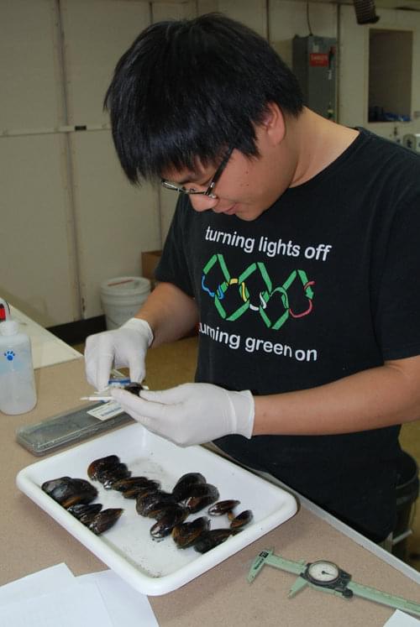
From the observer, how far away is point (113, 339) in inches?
50.9

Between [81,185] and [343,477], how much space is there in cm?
315

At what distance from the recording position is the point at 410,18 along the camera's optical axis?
4.93m

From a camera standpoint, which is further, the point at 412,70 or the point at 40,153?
the point at 412,70

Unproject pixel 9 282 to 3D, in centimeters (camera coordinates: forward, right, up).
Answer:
(373, -124, 19)

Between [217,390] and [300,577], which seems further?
[217,390]

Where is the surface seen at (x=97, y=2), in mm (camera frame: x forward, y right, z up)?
(3666, -684, 1882)

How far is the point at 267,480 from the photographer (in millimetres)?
1063

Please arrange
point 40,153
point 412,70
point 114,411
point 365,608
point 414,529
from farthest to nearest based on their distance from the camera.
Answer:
point 412,70
point 40,153
point 414,529
point 114,411
point 365,608

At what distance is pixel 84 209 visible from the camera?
3922 millimetres

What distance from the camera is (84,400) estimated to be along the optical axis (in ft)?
4.52

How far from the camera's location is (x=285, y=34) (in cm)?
428

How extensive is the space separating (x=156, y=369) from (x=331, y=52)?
2.54m

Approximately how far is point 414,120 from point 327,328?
15.5 ft

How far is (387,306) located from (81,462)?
607 millimetres

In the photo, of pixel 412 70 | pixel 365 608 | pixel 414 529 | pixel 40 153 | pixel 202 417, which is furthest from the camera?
pixel 412 70

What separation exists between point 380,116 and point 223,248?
4.48 metres

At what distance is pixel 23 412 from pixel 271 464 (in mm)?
576

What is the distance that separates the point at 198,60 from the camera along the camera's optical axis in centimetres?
79

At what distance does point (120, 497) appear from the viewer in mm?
1026

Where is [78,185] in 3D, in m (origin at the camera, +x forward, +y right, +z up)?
(3.87, -0.84, 0.82)

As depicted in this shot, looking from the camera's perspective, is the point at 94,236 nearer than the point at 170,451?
No

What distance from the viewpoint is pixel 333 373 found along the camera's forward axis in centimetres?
106
